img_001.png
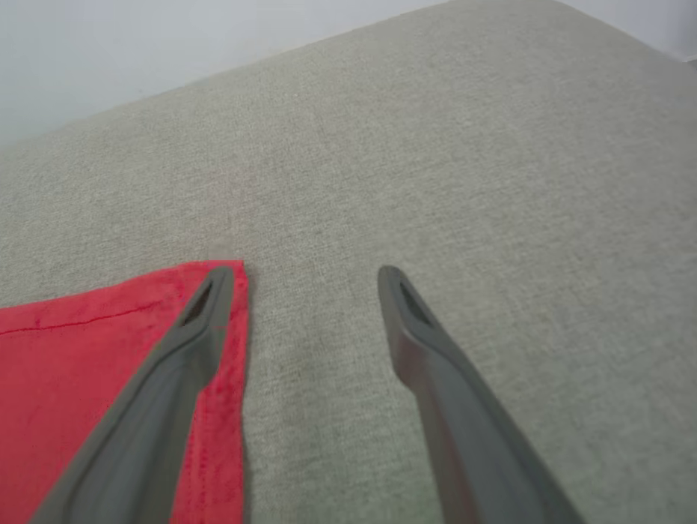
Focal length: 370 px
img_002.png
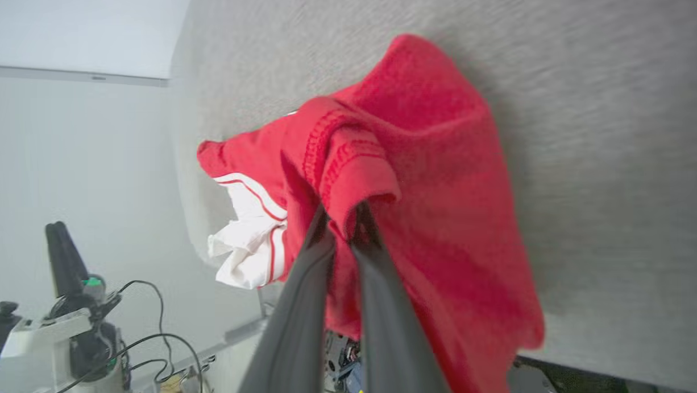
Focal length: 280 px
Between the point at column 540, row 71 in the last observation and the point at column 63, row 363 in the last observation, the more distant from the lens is the point at column 63, row 363 in the last observation.
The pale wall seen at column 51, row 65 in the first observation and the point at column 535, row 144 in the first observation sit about 56.6 centimetres from each other.
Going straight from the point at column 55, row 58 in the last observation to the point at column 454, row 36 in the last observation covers 114.2 centimetres.
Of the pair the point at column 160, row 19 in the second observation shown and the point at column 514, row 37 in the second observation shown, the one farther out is the point at column 160, row 19 in the second observation shown.
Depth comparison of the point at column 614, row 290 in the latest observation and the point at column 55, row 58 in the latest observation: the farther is the point at column 55, row 58 in the latest observation.
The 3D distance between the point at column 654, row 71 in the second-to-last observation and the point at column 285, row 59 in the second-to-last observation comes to 26.9 centimetres.
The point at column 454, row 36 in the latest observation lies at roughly 13.7 centimetres from the camera.
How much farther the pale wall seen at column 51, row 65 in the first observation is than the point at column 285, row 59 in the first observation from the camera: 9.4 centimetres.
